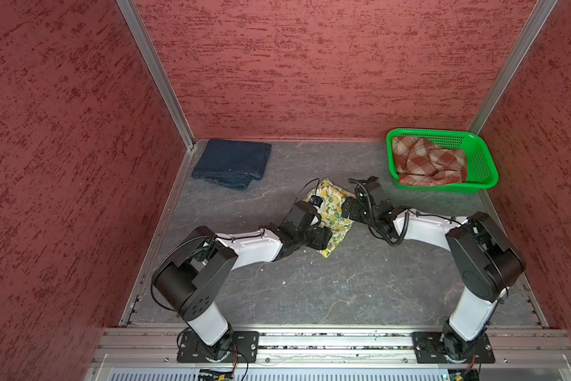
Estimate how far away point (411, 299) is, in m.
0.839
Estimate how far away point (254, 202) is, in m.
1.046
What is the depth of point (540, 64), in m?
0.882
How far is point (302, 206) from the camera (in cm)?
72.8
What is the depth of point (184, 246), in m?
0.466
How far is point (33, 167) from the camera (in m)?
0.576
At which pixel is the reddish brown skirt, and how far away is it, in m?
(417, 162), 1.112 m
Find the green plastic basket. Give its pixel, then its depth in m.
(481, 171), 1.086 m
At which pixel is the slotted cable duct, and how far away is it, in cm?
(117, 378), 71.2 cm
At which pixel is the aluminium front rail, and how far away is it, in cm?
(124, 343), 134.8 cm
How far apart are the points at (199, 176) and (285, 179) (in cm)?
32.3
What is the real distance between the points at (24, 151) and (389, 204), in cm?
80.0
